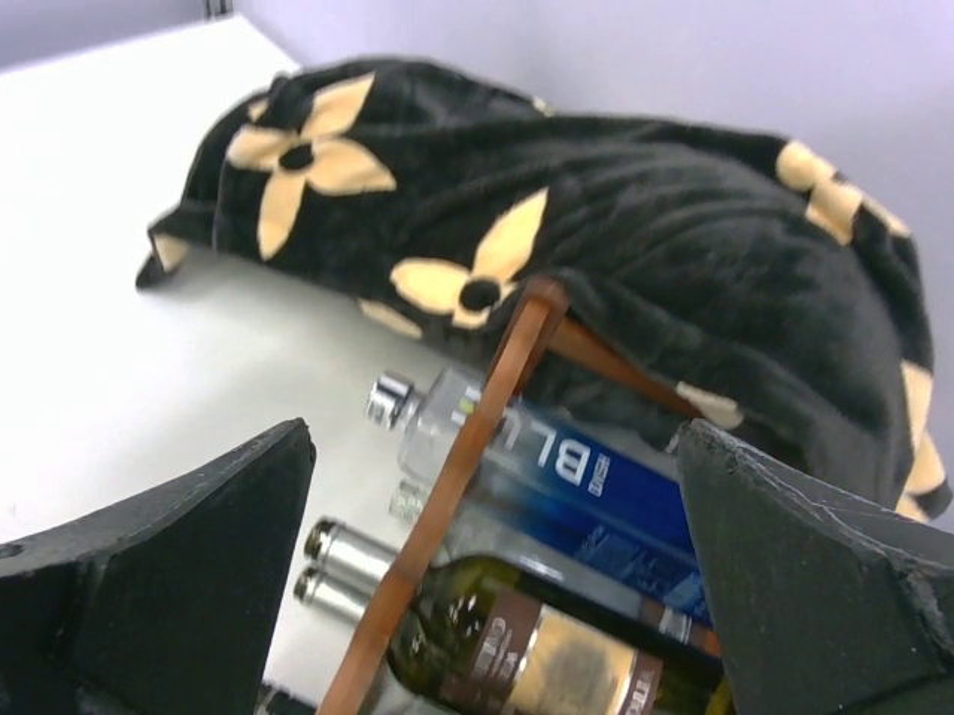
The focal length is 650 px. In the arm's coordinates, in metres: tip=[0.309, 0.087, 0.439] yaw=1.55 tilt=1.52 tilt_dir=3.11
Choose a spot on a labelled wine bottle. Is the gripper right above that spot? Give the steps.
Labelled wine bottle: pixel (509, 647)
Spot straight below the gripper: (391, 618)
Error right in the image ≈ 0.076 m
Error up in the image ≈ 0.009 m, ignoring height (the point only appears below the landing spot because of the viewpoint)
Image right, in the arm's axes = (cos(yaw), sin(yaw)) = (cos(1.55), sin(1.55)) = (0.021, 1.000)
Image up, in the arm's axes = (-sin(yaw), cos(yaw)) = (-1.000, 0.021)
Move = error right * image right + error up * image up = 0.076 * (0.021, 1.000) + 0.009 * (-1.000, 0.021) = (-0.007, 0.076) m
Goal = tip + move = (0.309, 0.087) + (-0.007, 0.076) = (0.302, 0.163) m
Length of the move = sqrt((-0.007)^2 + 0.076^2) = 0.076 m
Lined up (within 0.02 m)? 0.076 >= 0.02, so no
